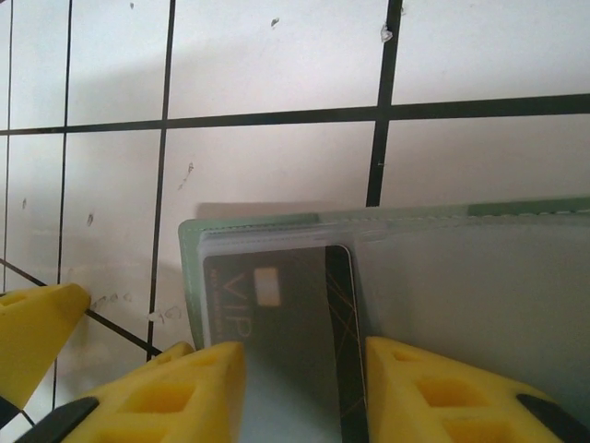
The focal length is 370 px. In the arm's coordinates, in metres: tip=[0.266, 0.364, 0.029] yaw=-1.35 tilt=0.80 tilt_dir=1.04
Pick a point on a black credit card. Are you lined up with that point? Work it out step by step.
Black credit card: pixel (295, 305)
Spot straight below the gripper: (322, 351)
Offset right in the picture: about -0.008 m
Offset up in the picture: about 0.011 m
Picture right, in the arm's axes = (cos(yaw), sin(yaw)) = (cos(-1.35), sin(-1.35)) = (0.219, -0.976)
Picture up, in the arm's axes = (-sin(yaw), cos(yaw)) = (0.976, 0.219)
Move = offset right * picture right + offset up * picture up = -0.008 * (0.219, -0.976) + 0.011 * (0.976, 0.219) = (0.009, 0.010) m
Target = tip + move = (0.266, 0.364) + (0.009, 0.010) = (0.275, 0.374) m
Distance to move = sqrt(0.009^2 + 0.010^2) = 0.013 m
Lined up (within 0.02 m)? 0.013 < 0.02, so yes
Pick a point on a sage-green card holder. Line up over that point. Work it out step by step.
Sage-green card holder: pixel (191, 278)
Spot straight below the gripper: (322, 351)
Offset right in the picture: about -0.061 m
Offset up in the picture: about 0.017 m
Picture right, in the arm's axes = (cos(yaw), sin(yaw)) = (cos(-1.35), sin(-1.35)) = (0.219, -0.976)
Picture up, in the arm's axes = (-sin(yaw), cos(yaw)) = (0.976, 0.219)
Move = offset right * picture right + offset up * picture up = -0.061 * (0.219, -0.976) + 0.017 * (0.976, 0.219) = (0.003, 0.063) m
Target = tip + move = (0.266, 0.364) + (0.003, 0.063) = (0.269, 0.427) m
Distance to move = sqrt(0.003^2 + 0.063^2) = 0.063 m
Already lined up (within 0.02 m)? 0.063 >= 0.02, so no
